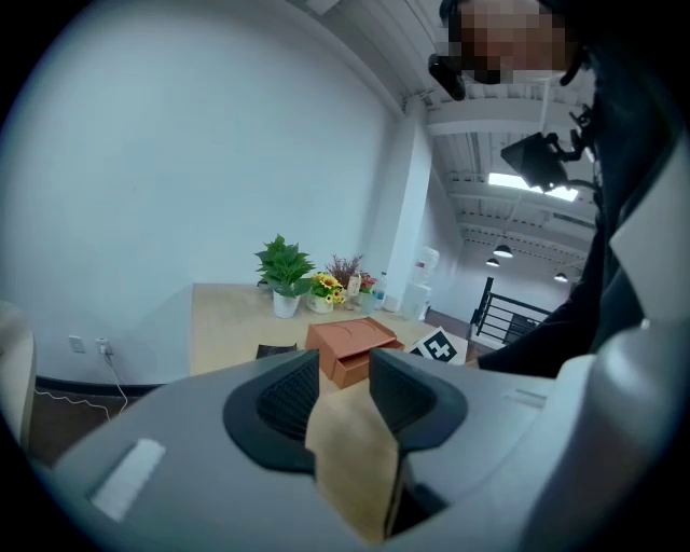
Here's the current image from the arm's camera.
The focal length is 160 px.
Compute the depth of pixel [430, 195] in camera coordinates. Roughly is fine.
approximately 231 cm
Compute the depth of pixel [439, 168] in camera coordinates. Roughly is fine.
approximately 217 cm
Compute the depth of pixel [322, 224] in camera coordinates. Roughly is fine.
approximately 112 cm
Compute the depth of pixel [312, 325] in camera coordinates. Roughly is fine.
approximately 45 cm
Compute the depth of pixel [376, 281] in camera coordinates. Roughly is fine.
approximately 101 cm
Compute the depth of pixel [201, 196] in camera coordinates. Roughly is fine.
approximately 57 cm
